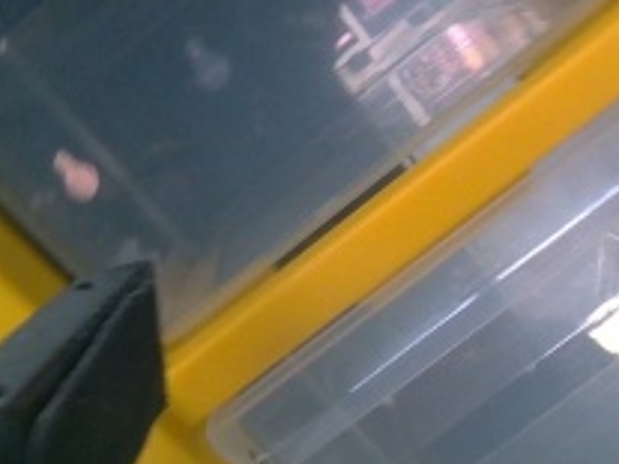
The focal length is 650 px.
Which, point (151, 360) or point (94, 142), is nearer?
point (151, 360)

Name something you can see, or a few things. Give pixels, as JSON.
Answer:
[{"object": "clear drawer", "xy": [500, 390]}]

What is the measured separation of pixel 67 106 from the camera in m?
0.112

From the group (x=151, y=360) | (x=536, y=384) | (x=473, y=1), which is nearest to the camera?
(x=151, y=360)

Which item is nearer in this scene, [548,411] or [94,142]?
[94,142]

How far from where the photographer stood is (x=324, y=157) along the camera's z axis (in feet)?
0.388

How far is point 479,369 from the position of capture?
0.133m

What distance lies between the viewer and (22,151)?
0.372 feet

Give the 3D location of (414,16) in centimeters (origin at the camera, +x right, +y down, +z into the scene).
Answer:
(1.8, -3.8, 11.3)

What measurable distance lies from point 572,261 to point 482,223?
25 millimetres

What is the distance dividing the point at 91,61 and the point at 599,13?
8.8 centimetres

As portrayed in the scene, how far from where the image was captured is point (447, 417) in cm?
13.5

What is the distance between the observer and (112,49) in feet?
0.363

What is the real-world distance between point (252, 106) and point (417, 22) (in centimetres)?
3.2

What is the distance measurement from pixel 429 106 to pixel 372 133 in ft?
0.037

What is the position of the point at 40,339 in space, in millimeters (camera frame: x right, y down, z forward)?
(-30, 12, 76)

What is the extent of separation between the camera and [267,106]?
0.115m

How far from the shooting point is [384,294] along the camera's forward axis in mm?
117
